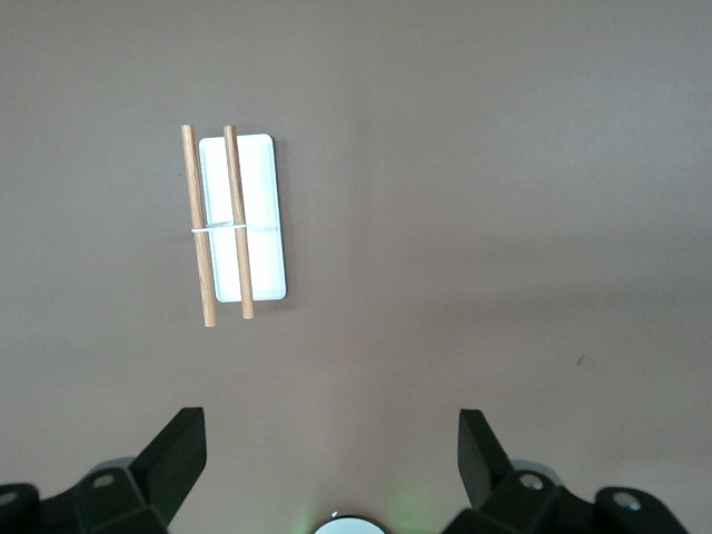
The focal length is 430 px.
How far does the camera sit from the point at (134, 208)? 641 mm.
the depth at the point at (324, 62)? 602 mm.
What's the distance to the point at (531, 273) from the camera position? 642 mm.
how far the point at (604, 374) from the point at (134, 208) 762 mm.
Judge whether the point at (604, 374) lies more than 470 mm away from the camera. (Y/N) Y.
